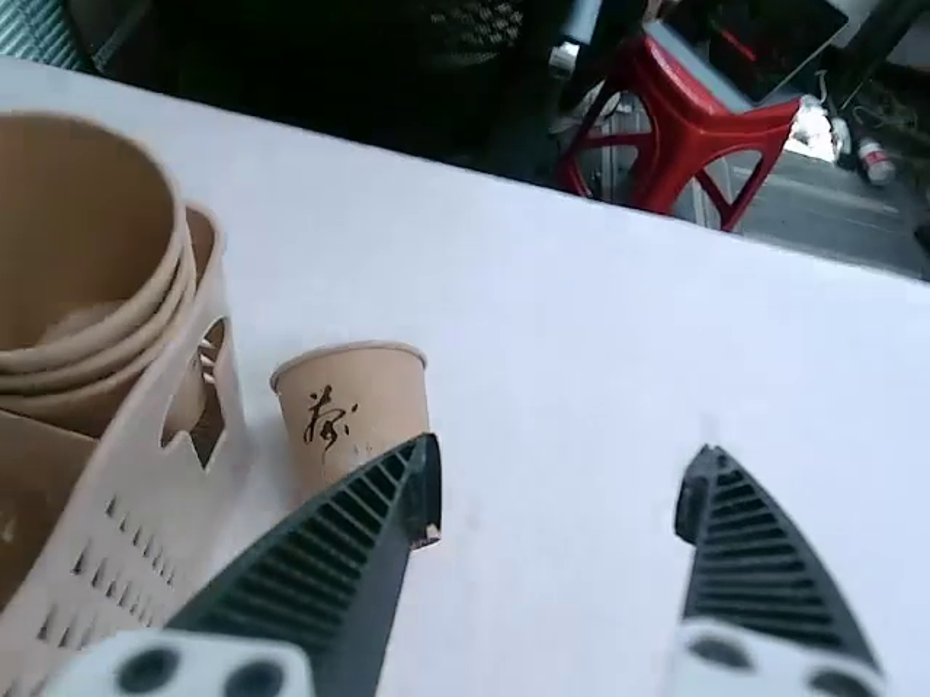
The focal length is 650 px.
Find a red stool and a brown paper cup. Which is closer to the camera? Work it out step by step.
Red stool: at (695, 129), depth ≈ 113.7 cm
Brown paper cup: at (353, 398), depth ≈ 26.2 cm
Depths: 26.2 < 113.7
Closer: brown paper cup
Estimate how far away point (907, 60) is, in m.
2.228
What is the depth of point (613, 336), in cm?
41.1
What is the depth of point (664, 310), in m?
0.432
